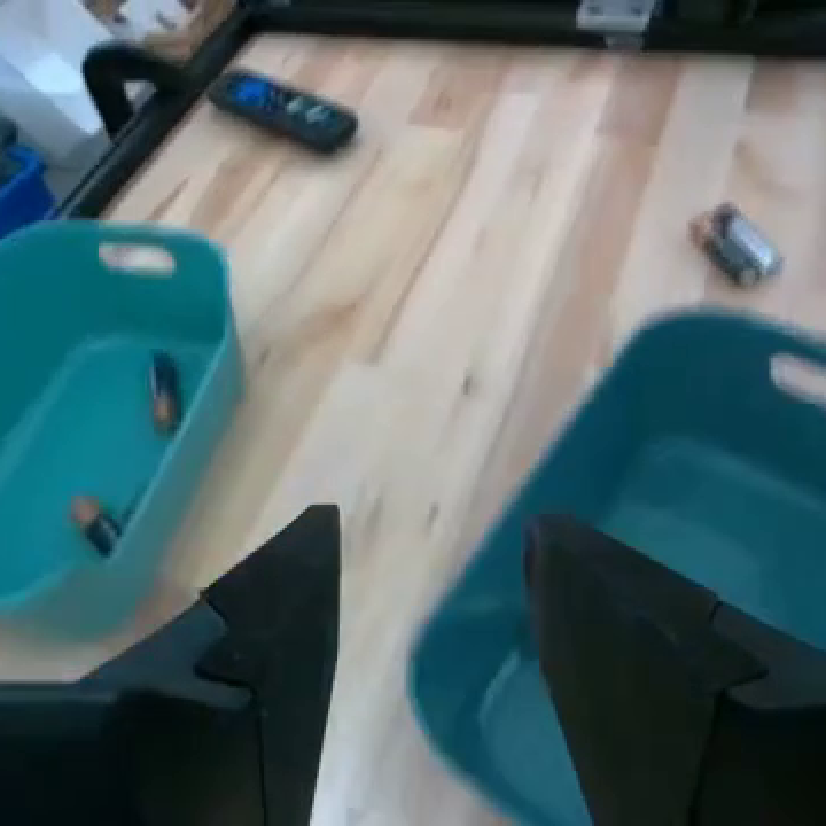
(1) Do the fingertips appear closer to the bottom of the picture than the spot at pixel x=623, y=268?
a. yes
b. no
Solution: a
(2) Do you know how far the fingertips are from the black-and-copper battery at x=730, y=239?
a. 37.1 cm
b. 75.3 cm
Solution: a
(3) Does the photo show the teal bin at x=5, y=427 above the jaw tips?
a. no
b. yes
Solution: b
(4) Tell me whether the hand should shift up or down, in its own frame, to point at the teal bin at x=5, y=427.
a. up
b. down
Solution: b
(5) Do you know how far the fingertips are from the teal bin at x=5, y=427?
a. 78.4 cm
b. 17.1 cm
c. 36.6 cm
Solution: c
